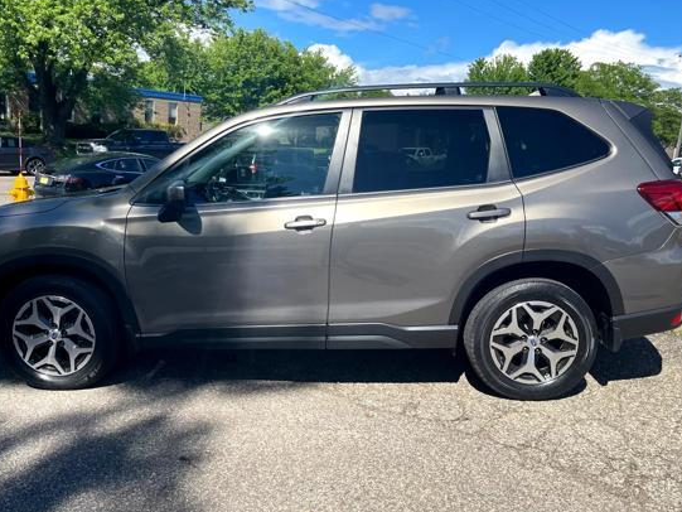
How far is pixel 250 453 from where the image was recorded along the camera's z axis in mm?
3118

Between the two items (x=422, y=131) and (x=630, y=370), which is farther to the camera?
(x=630, y=370)

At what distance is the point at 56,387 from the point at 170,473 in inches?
51.7

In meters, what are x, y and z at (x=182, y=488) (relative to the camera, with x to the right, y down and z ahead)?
(-0.75, 1.09, 2.79)

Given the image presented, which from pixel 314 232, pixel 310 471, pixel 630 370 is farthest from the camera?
pixel 630 370

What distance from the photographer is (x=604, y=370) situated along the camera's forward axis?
14.6 feet

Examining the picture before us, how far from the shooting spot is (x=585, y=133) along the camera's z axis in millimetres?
3825

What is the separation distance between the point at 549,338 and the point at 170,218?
7.92 ft

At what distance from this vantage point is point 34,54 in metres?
24.2

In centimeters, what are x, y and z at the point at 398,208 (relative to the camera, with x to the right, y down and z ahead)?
(34, -28, 361)

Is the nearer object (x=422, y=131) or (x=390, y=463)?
(x=390, y=463)

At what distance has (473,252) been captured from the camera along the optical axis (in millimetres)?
3616

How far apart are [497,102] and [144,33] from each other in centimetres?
2505

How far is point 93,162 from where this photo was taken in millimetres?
12410

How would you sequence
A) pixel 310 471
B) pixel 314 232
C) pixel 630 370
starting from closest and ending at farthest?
pixel 310 471 < pixel 314 232 < pixel 630 370

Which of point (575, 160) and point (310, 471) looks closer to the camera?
point (310, 471)

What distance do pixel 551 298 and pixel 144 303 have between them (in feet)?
8.15

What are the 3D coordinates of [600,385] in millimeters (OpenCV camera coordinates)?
(1767, 880, 4174)

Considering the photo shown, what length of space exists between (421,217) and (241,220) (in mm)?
1073

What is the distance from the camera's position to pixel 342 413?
3.62 metres

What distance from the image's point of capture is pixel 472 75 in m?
58.3

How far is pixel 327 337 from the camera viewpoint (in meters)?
3.68

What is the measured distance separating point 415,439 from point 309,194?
1534 millimetres
